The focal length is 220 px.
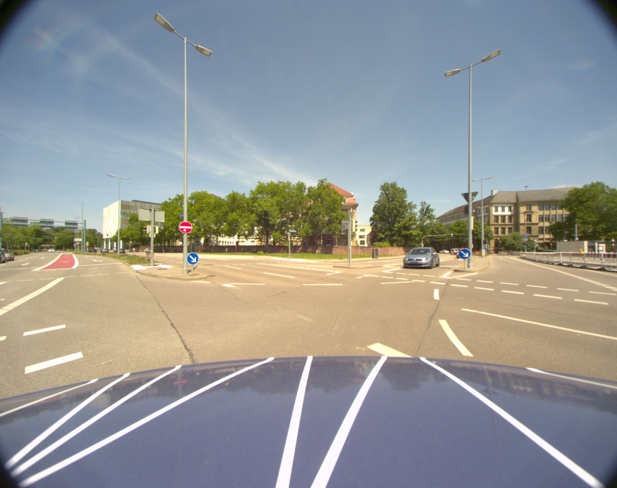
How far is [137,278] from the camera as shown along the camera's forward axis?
12144 millimetres

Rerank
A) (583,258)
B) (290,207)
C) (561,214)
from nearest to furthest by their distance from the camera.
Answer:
(583,258), (290,207), (561,214)

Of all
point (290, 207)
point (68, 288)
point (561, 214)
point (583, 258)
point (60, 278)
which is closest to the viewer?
point (68, 288)

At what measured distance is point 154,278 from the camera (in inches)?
446

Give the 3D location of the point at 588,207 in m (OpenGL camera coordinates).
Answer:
(77.37, 10.03, -59.90)

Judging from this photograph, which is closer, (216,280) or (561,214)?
(216,280)

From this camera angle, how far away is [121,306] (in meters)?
6.41

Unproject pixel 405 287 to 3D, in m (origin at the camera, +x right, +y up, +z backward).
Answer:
(3.65, -1.63, -8.22)

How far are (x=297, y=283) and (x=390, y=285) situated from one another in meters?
3.79

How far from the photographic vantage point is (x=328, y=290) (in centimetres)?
782

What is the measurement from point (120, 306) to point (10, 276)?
1506cm

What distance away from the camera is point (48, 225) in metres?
45.1

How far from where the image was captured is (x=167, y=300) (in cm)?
695

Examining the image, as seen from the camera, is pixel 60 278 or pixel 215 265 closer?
pixel 60 278

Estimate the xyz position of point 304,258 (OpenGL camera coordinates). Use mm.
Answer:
(-547, -1850, -27181)

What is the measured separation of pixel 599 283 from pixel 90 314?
17.9 m

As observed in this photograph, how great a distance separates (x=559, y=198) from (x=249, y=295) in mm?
102480

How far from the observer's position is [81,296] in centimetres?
789

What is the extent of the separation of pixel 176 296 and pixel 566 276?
18208mm

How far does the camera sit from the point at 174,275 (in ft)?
38.8

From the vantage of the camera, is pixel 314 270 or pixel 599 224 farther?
pixel 599 224

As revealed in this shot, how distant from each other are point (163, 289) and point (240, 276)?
3798 mm

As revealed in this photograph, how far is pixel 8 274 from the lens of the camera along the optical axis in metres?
14.8
